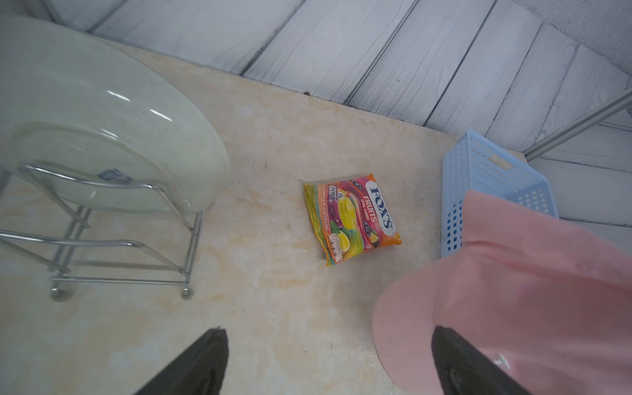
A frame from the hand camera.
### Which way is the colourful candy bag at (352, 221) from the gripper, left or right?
Right.

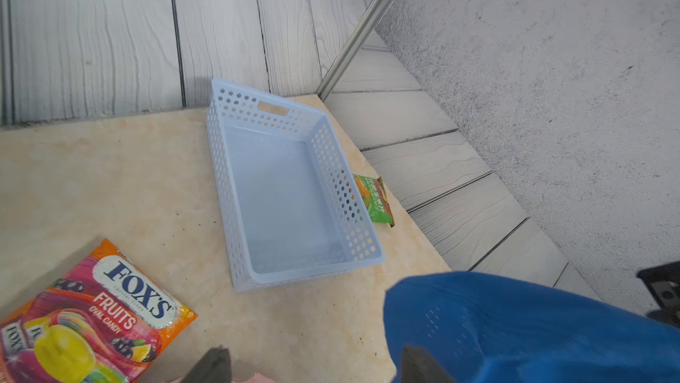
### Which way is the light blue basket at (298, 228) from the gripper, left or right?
Left.

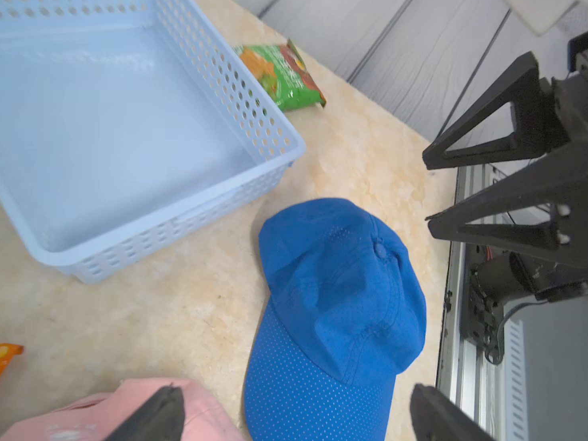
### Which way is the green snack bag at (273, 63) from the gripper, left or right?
Left.

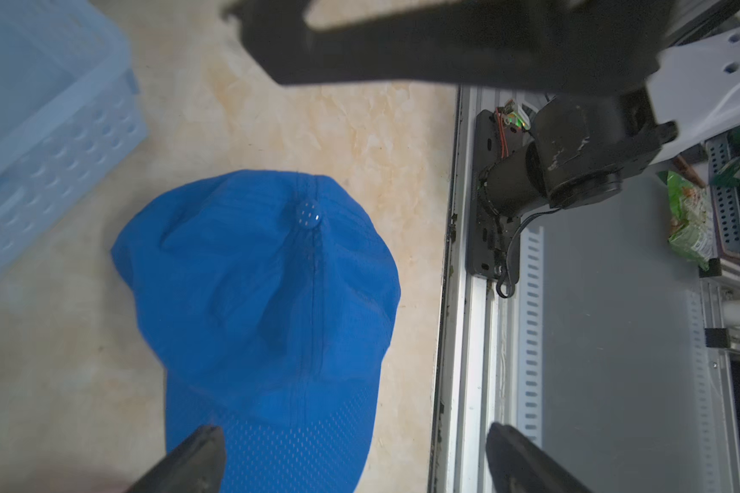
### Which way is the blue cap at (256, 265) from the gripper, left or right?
Left.

